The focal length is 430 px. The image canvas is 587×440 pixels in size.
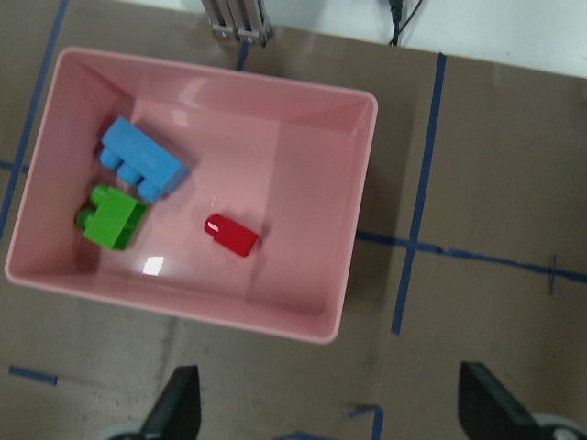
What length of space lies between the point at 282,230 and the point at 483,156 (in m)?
0.248

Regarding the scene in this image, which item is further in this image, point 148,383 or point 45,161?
point 148,383

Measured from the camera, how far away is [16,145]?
0.526 metres

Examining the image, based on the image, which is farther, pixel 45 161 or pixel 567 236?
pixel 567 236

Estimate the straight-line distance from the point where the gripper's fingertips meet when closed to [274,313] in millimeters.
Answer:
307

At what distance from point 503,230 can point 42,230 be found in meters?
0.498

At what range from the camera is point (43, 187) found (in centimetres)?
43.0

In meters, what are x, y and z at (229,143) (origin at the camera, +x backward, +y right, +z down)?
(-0.508, -0.078, -0.091)

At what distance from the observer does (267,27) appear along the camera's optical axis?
1.664 ft

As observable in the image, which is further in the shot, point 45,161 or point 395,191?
point 395,191

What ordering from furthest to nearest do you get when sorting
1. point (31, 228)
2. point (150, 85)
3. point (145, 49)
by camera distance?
point (145, 49)
point (150, 85)
point (31, 228)

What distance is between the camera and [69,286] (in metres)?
0.414

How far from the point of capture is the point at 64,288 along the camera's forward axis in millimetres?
401

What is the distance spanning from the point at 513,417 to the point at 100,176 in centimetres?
50.6

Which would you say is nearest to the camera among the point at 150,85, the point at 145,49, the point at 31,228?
the point at 31,228

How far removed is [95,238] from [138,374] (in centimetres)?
16.3

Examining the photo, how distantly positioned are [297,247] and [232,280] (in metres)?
0.084

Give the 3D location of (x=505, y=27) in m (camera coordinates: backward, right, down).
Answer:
(-0.547, 0.271, -0.248)

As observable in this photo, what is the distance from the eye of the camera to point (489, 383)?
4.99 inches

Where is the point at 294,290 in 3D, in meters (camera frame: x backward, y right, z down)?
(-0.487, -0.001, 0.080)

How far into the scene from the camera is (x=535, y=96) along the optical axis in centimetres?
49.5

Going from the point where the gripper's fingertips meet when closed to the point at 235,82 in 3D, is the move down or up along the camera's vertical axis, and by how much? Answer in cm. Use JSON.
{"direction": "up", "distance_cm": 19.6}

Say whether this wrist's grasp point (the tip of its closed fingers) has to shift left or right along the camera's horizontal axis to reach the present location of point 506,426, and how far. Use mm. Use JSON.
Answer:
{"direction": "right", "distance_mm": 44}

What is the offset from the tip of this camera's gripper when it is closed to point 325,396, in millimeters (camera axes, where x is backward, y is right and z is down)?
(-317, 21, 140)

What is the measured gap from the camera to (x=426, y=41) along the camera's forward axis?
0.554 meters

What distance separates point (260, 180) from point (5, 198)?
315 millimetres

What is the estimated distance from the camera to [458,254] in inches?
19.02
